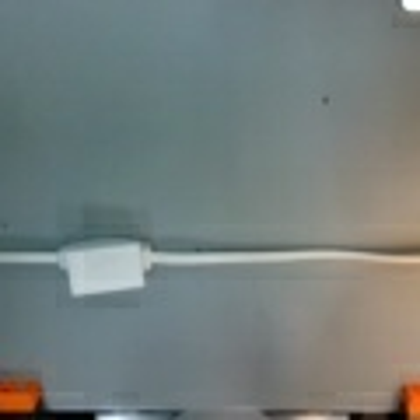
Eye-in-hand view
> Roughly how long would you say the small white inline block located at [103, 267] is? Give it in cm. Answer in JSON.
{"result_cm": 4.8}
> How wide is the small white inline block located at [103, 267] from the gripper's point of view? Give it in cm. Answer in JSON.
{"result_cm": 3.2}
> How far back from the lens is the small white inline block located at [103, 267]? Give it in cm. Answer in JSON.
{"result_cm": 32.2}
